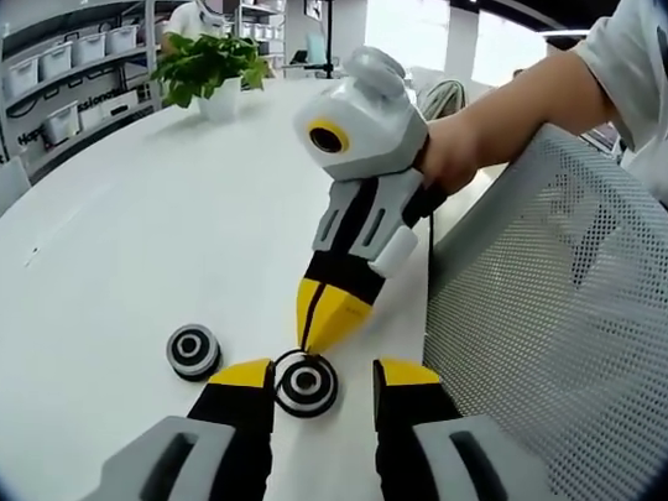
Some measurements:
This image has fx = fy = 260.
### Please report how much more distance separates the camera from the spot at pixel (147, 205) than from the spot at pixel (481, 407). (Unit: centimetres) Leave out the unit.
17.6

### Please report how much more distance separates the camera from the spot at pixel (252, 229) than from the wheel at (306, 384). (Unit: centimetres) Leave out the unit.
13.9

### Please report how much more distance separates the camera from the spot at pixel (368, 24) than from the spot at pixel (411, 277). (Unit: centimetres) Leave out the unit.
338.3

### Please report how much more distance separates the camera from the spot at pixel (287, 55) than from the spot at pixel (235, 72). (Unit: centimetres) Leave out the unit.
352.3

